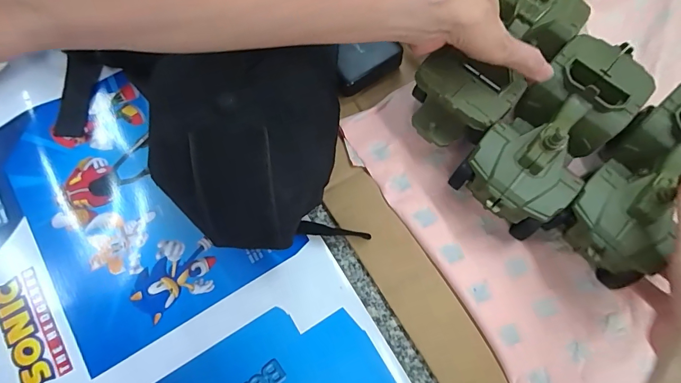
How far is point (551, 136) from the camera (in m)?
0.298
